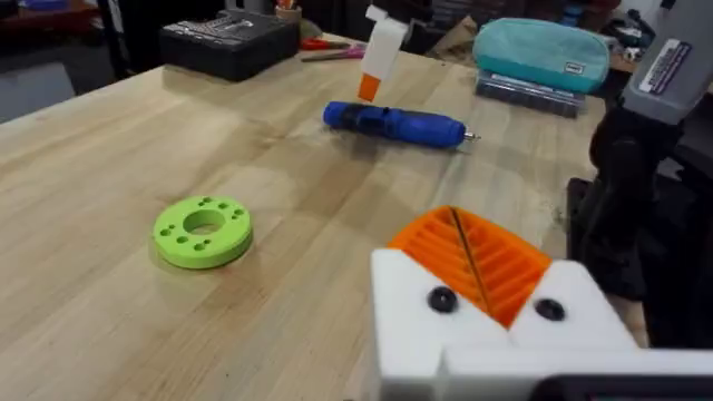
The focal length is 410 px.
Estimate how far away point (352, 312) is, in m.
0.347
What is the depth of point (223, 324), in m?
0.324
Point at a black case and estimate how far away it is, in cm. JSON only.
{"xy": [228, 45], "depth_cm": 67.7}
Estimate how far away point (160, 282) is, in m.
0.350
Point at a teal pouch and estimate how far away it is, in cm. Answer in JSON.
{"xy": [539, 50], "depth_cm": 72.8}
